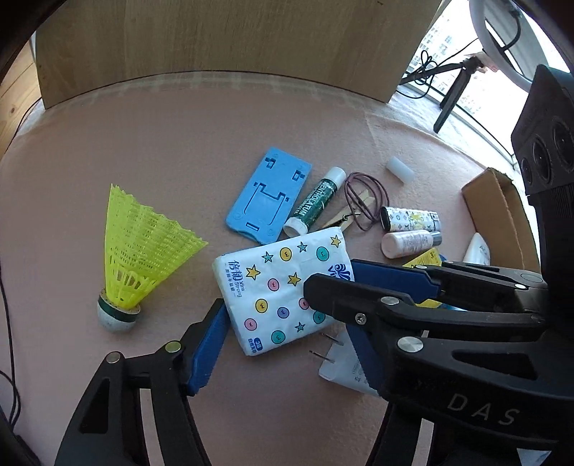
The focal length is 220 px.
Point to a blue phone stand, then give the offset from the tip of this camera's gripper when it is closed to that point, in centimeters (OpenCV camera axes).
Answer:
(267,195), offset (-1.4, -6.9, 2.2)

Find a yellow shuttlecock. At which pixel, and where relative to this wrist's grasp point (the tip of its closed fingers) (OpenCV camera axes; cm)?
(140, 251), offset (-7.1, -3.1, -4.1)

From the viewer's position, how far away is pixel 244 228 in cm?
14.2

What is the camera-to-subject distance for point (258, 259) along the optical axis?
110 millimetres

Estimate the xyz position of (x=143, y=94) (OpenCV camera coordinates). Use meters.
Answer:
(-0.163, -0.169, 0.165)

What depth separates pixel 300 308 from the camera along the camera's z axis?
0.11m

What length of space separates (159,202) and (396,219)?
0.19 metres

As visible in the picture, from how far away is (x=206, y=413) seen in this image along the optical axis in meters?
0.10

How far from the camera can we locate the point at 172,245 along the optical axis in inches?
3.80

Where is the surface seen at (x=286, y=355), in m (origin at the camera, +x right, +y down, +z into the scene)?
(-0.001, 0.070, 0.127)

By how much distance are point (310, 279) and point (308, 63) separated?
26.9 centimetres

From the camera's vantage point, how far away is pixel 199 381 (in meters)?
0.07

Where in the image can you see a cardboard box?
(499, 212)

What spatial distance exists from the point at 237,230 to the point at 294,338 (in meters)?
0.08

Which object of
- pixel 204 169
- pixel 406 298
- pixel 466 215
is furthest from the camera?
pixel 466 215

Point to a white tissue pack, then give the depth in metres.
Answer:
[276, 287], 0.111 metres

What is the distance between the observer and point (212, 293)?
0.421 ft

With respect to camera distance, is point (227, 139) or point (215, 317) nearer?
point (215, 317)

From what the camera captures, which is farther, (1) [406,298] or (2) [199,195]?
(2) [199,195]

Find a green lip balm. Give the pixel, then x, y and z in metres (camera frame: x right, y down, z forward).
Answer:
(316, 203), at (0.019, -0.029, 0.150)

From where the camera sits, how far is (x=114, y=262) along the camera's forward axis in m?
0.09

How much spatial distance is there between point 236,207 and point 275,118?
11.0cm
